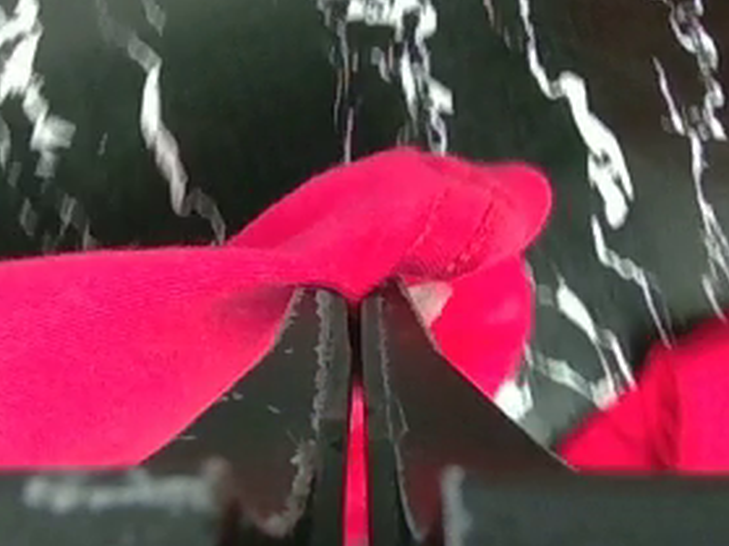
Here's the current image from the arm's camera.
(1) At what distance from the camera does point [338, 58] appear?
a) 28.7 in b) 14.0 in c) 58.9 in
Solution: b
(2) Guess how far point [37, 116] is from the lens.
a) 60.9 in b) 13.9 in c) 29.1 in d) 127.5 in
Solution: b
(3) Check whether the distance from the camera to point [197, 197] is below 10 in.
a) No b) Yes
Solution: a
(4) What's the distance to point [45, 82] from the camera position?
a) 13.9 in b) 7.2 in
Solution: a
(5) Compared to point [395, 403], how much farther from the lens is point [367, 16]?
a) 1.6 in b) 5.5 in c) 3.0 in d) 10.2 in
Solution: d
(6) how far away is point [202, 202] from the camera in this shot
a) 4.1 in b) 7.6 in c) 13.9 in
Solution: c
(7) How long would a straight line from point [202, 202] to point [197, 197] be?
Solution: 0.1 in.
